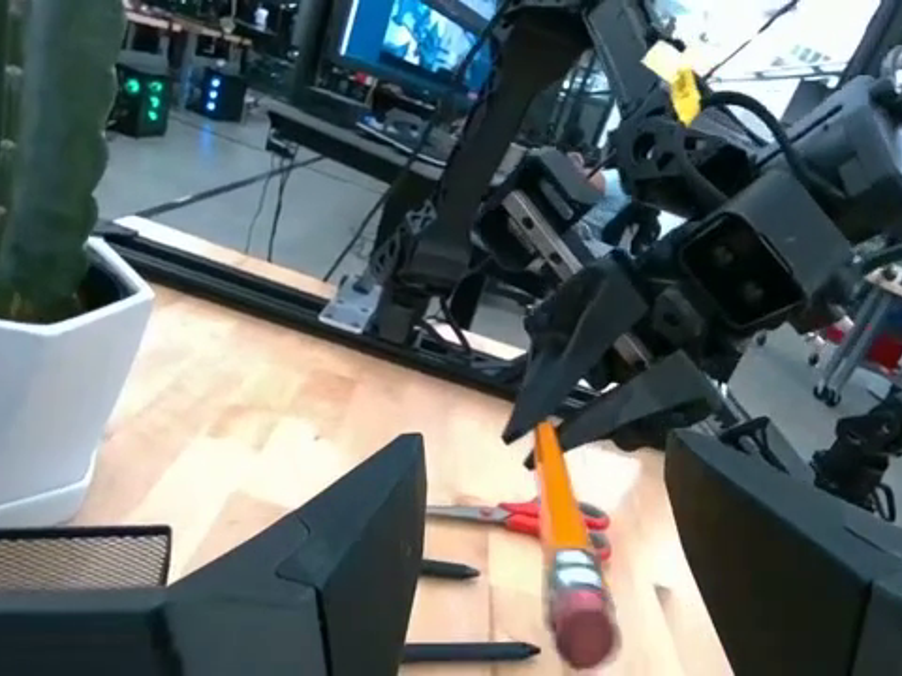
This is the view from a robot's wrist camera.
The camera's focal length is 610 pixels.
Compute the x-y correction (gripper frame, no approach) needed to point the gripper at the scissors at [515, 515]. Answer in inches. right by 0.5, then down by 9.6
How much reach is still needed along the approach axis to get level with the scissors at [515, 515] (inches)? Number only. 12.6
